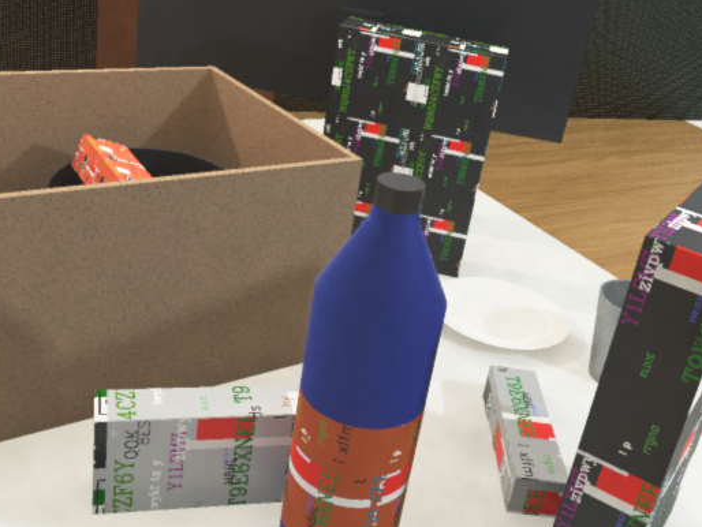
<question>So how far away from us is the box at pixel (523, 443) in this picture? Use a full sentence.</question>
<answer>In this image, the depth of the box at pixel (523, 443) is roughly 79.2 cm.</answer>
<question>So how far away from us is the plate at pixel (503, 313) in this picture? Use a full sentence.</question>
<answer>In this image, the depth of the plate at pixel (503, 313) is roughly 107.7 cm.</answer>
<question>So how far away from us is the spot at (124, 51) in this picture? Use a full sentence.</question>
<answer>In this image, the depth of the spot at (124, 51) is roughly 276.1 cm.</answer>
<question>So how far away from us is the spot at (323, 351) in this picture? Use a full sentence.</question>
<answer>In this image, the depth of the spot at (323, 351) is roughly 57.7 cm.</answer>
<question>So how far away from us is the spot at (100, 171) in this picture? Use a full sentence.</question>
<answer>In this image, the depth of the spot at (100, 171) is roughly 88.3 cm.</answer>
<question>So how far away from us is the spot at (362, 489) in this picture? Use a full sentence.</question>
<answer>In this image, the depth of the spot at (362, 489) is roughly 60.8 cm.</answer>
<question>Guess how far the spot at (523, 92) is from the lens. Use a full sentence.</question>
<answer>In this image, the depth of the spot at (523, 92) is roughly 121.6 cm.</answer>
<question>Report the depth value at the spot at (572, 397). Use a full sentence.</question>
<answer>Looking through the camera, the spot at (572, 397) is about 94.0 cm away.</answer>
